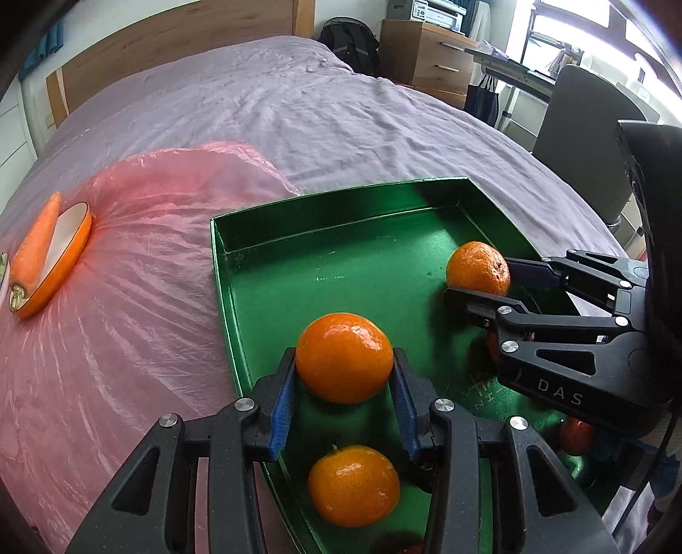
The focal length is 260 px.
1. Estimate how far pixel <256, 111> lies from the green tray at <341, 273> in the physical scene. A rough figure will do. Tell me briefly.
About 0.39 metres, straight-line.
2. From this vantage point, how far off is the green tray at <341, 273>? A rough figure will do. Tell me briefly.
Maybe 0.17 metres.
3. Tell me whether pixel <187, 284> is closer to the camera than pixel <363, 229>. True or false?
true
4. Identify whichever of pixel <517, 350> and pixel <256, 111> lies farther from the camera. Tell me briefly.
Pixel <256, 111>.
5. How much more distant from the viewpoint is pixel <271, 99> than pixel <501, 205>? A rough figure will do. Tell me briefly.
Looks like 0.18 metres.
6. For this image, determine the depth of pixel <315, 278>. A rough figure will do. Tell me briefly.
The depth is 0.17 metres.
